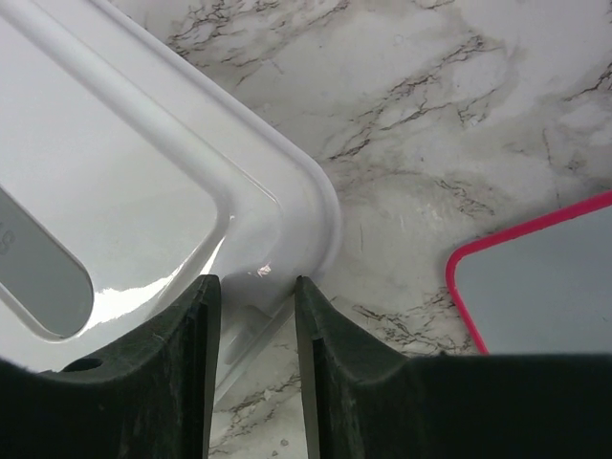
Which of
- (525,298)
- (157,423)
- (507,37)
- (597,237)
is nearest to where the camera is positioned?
(157,423)

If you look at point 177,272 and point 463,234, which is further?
point 463,234

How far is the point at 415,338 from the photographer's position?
291mm

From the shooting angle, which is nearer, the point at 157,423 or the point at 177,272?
the point at 157,423

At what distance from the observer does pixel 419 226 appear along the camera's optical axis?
0.291m

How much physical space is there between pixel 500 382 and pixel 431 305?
10.54 inches

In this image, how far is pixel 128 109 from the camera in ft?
0.537

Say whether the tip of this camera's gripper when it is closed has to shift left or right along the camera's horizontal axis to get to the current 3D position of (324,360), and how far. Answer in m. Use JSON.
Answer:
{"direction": "right", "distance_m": 0.021}

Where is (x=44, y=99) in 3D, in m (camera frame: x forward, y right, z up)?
(0.171, -0.114, 0.056)

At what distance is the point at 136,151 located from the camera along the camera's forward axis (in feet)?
0.536

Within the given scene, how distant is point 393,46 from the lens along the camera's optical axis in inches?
11.64

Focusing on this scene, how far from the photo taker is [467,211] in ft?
0.936

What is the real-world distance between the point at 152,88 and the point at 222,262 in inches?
2.96

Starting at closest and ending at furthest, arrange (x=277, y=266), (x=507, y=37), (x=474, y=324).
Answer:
(x=277, y=266) < (x=474, y=324) < (x=507, y=37)

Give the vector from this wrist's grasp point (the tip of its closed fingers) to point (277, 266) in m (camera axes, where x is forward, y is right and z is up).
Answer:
(0.004, 0.007, 0.006)

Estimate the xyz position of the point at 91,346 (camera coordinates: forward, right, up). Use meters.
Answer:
(0.163, -0.088, -0.048)

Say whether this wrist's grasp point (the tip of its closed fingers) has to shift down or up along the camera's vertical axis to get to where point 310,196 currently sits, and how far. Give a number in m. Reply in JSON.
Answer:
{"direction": "up", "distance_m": 0.032}

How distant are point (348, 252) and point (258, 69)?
15.4cm

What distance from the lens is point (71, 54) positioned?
16.8 cm

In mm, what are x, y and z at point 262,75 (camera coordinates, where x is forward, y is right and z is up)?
(313, -33, 117)

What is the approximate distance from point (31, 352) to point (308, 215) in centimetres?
13.4

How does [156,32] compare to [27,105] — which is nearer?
[27,105]

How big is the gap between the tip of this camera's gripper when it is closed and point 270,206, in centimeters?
2.9

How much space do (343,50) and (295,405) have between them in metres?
0.263

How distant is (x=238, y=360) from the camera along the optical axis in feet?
0.521

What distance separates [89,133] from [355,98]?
19.0 cm

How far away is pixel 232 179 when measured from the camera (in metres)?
0.155
